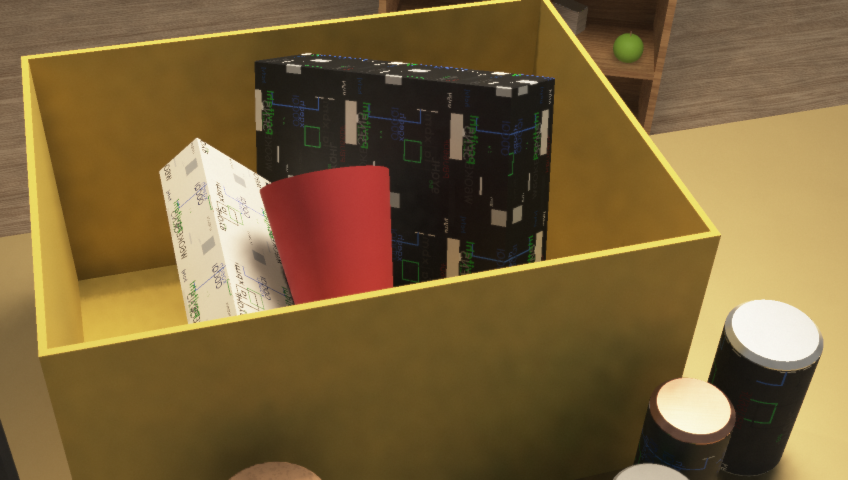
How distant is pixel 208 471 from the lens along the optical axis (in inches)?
27.60

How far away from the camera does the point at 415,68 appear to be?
791mm

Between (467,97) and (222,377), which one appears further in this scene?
(467,97)

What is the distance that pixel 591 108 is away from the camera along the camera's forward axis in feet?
2.77

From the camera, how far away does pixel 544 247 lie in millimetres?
790

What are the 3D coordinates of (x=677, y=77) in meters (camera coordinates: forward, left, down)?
(2.781, -0.617, -0.396)

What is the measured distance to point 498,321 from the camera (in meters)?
0.69

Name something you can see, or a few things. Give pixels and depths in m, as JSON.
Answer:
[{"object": "box", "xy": [430, 147], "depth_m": 0.751}, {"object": "can", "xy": [764, 379], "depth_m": 0.760}]

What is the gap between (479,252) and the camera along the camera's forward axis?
29.49 inches

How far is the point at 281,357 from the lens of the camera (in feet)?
2.15

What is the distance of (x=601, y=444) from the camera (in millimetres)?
805

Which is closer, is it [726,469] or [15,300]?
[726,469]

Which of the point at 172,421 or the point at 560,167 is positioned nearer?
the point at 172,421

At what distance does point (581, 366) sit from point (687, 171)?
1.382 ft

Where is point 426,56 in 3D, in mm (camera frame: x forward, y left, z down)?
(909, -2, -146)

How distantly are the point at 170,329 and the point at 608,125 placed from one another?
0.36 meters

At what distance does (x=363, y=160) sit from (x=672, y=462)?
284mm

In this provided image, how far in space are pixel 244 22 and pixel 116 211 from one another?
2.06 metres
